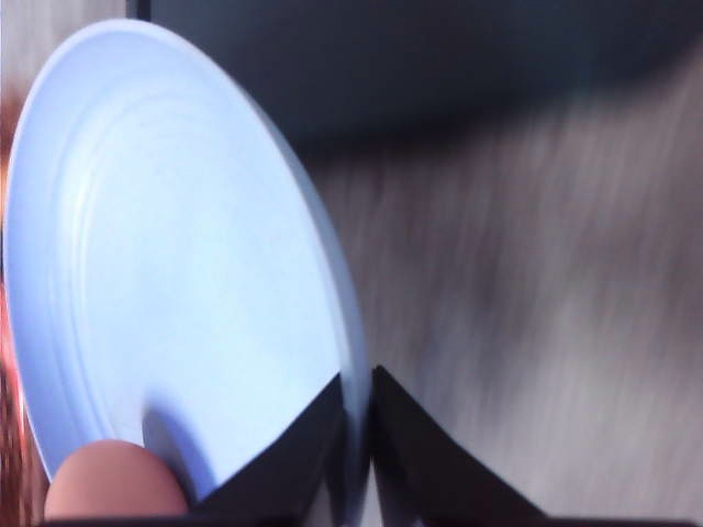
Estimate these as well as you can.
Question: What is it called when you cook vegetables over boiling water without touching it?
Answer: Steaming

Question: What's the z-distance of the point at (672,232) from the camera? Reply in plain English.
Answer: The range from the camera to the point at (672,232) is 0.129 metres.

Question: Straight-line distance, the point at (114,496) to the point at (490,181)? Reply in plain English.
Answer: The segment joining the point at (114,496) and the point at (490,181) has a length of 0.163 metres.

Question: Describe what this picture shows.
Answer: A pale, round plate is tilted up close to the camera at a dark gripper, above a blurry greyish surface with a dark object behind.

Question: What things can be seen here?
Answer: A pale plate, a rounded pinkish-brown object, dark gripper fingers, a dark object at the top and a greyish surface.

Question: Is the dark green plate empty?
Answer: The plate isn't dark green; it's a pale bluish white, and a rounded pinkish-brown thing shows at its lower edge.

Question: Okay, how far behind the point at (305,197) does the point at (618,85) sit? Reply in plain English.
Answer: Compared with the point at (305,197), the point at (618,85) is farther from the lens by 0.035 metres.

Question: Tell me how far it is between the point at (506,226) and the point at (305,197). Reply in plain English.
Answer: The Euclidean distance from the point at (506,226) to the point at (305,197) measures 0.083 metres.

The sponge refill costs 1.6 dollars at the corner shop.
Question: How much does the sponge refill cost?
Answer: 1.6 dollars

